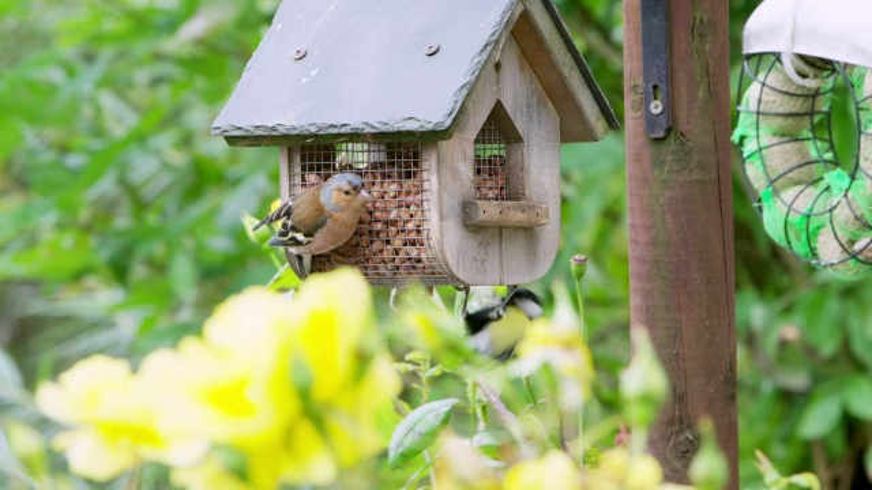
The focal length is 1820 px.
Q: What's the distance to the small bird perched at <318, 218> from the camera position? Measure in cm. No need to be exact. Just the number.
A: 184
Q: What's the distance to the yellow flower at <108, 421> from the camera position? Measure in cm. No need to be exact. Just the number.
A: 106
Q: What's the distance to the pile of peanuts at <387, 223> from the camera position? Measure in cm. No need to be exact. Just the number.
A: 191
Q: What's the distance to the black and white bird at <503, 323> from the camera position? Measure in cm. No need to be exact. Just the number.
A: 176
Q: What's the distance to the wooden plank at <504, 214> from the camera position? Measure in cm. No need to be exact. Just the number.
A: 190
